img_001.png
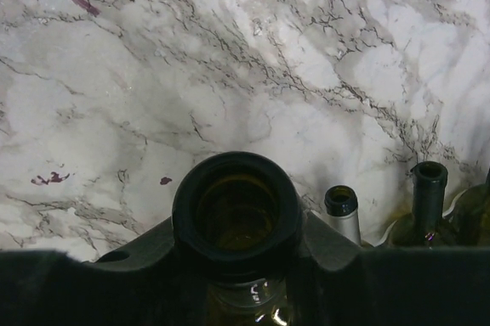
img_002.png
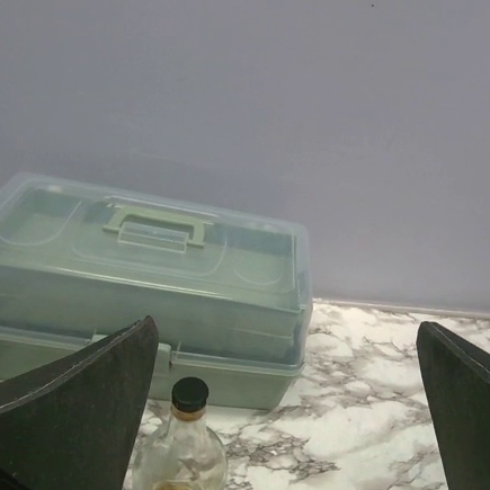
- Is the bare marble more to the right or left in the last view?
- right
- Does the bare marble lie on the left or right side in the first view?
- right
